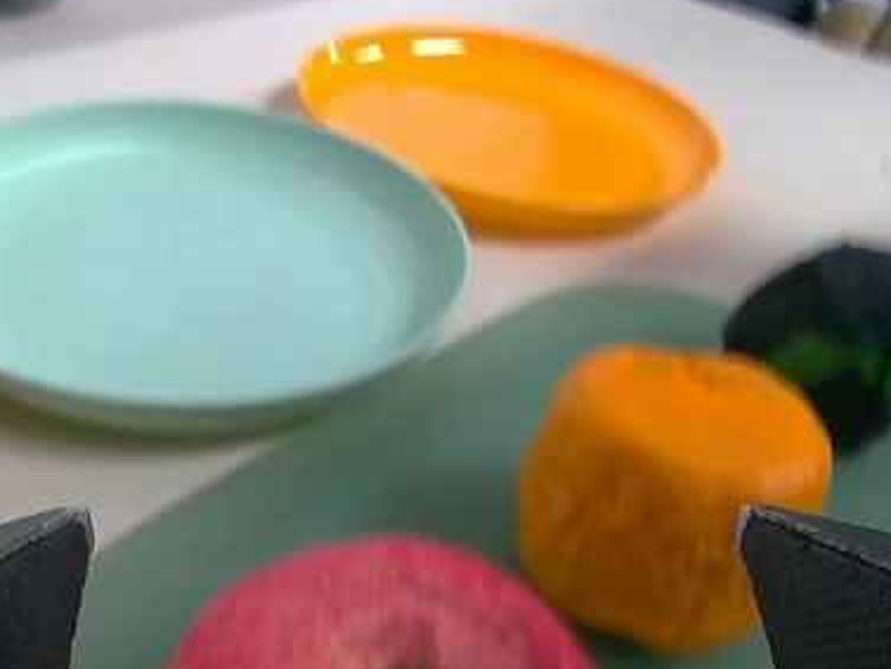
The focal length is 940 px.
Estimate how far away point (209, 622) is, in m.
0.138
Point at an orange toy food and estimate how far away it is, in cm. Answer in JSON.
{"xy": [658, 443], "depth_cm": 18.8}
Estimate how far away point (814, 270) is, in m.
0.262
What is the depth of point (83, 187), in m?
0.349
